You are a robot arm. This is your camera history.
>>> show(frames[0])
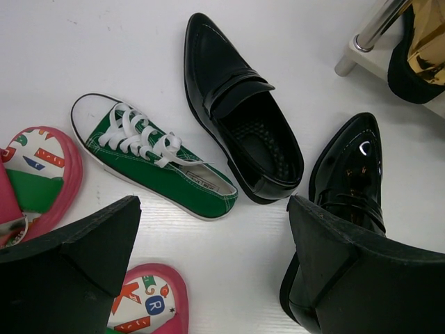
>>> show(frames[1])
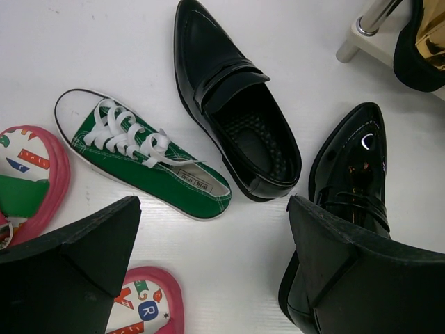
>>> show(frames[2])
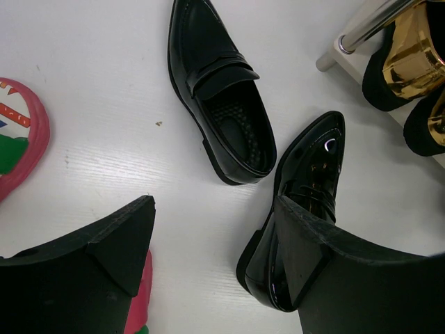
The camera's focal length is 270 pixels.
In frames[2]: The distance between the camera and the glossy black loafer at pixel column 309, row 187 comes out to 0.37 m.
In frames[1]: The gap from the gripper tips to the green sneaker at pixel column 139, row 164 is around 0.20 m.
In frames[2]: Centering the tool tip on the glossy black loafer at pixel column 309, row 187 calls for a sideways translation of 0.12 m right.
